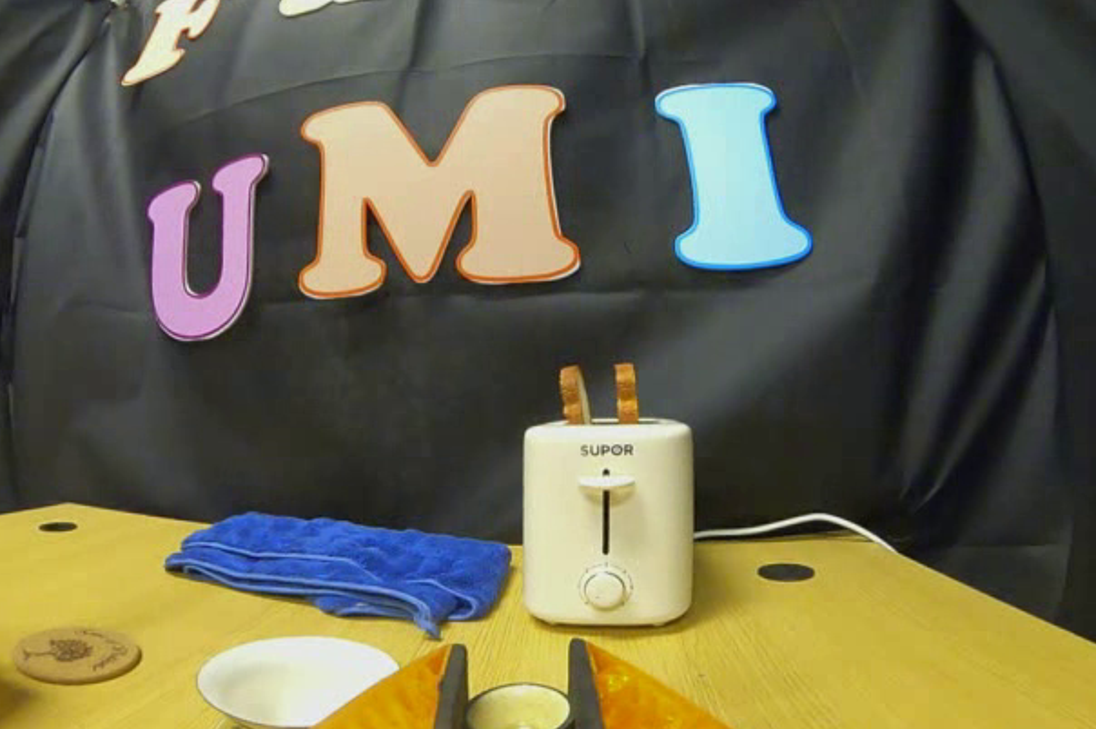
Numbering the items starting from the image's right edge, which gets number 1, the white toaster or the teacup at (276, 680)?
The white toaster
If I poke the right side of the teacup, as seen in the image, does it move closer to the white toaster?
No
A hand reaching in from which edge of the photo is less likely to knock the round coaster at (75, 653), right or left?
Right
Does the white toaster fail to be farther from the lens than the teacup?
No
